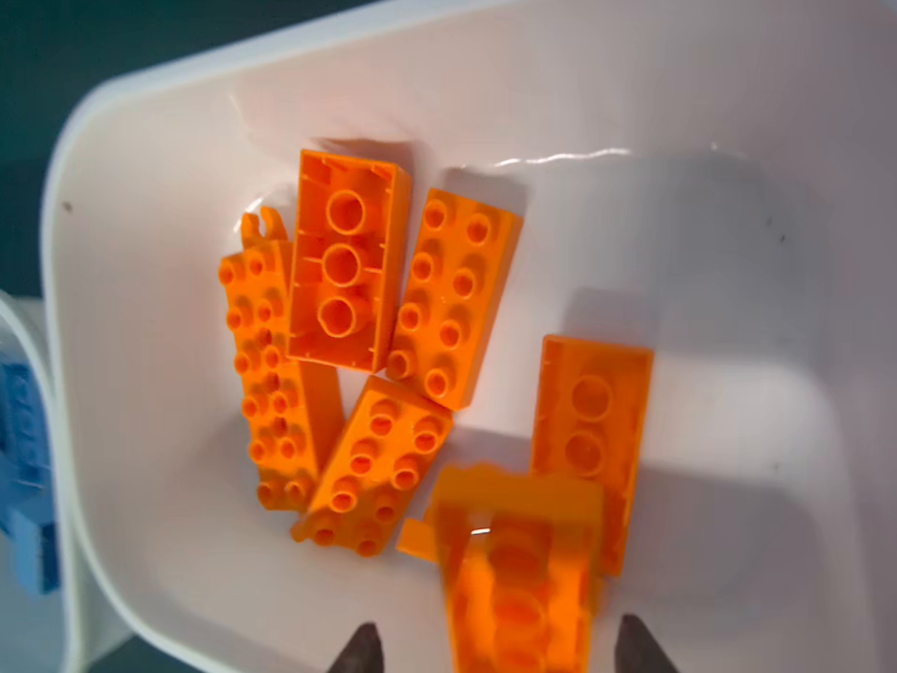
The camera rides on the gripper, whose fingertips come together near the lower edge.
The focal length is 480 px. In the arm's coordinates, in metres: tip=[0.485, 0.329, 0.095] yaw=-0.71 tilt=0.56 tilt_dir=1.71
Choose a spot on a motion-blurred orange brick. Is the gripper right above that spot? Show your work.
Motion-blurred orange brick: pixel (516, 608)
Where the gripper would land: (532, 595)
Error right in the picture ≈ -0.004 m
Error up in the picture ≈ -0.005 m
Picture right, in the arm's axes = (cos(yaw), sin(yaw)) = (cos(-0.71), sin(-0.71)) = (0.758, -0.652)
Picture up, in the arm's axes = (-sin(yaw), cos(yaw)) = (0.652, 0.758)
Move = error right × picture right + error up × picture up = -0.004 × (0.758, -0.652) + (-0.005) × (0.652, 0.758) = (-0.006, -0.001) m
Target = tip + move = (0.485, 0.329) + (-0.006, -0.001) = (0.479, 0.328) m
Distance to move = √((-0.006)² + (-0.001)²) = 0.006 m
Lined up (within 0.02 m)? 0.006 < 0.02, so yes
